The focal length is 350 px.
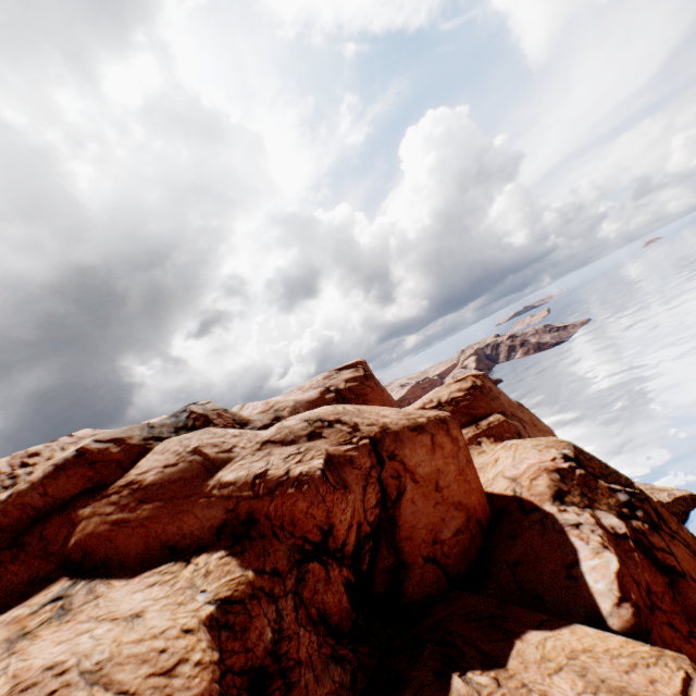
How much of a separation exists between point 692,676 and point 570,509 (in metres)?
9.15

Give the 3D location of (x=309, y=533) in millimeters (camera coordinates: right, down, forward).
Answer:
(-1792, 8608, 16156)

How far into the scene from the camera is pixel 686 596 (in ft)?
54.3

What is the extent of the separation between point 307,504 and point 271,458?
13.1ft

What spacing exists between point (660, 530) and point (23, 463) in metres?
41.2

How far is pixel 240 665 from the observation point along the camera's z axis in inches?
448

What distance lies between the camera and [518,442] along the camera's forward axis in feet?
92.8

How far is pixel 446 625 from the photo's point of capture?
14141 millimetres

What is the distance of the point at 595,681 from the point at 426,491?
34.6 ft

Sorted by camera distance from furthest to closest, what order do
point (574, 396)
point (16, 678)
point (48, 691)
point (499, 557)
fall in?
1. point (574, 396)
2. point (499, 557)
3. point (16, 678)
4. point (48, 691)

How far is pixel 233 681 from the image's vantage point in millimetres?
10680

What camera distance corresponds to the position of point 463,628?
14.0 meters

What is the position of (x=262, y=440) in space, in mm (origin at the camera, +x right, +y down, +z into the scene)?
(-5171, 5632, 21078)

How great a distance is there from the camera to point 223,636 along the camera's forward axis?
11.7 metres

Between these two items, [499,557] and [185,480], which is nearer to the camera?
[185,480]

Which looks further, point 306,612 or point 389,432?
point 389,432

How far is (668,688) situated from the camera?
438 inches

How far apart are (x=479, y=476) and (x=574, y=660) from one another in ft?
45.3

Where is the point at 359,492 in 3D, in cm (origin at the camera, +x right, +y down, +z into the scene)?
(59, 750, 1812)

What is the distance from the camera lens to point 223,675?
10445mm

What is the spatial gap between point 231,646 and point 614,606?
15.7 meters

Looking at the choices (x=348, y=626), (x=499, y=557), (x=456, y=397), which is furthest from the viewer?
(x=456, y=397)

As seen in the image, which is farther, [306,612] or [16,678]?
[306,612]
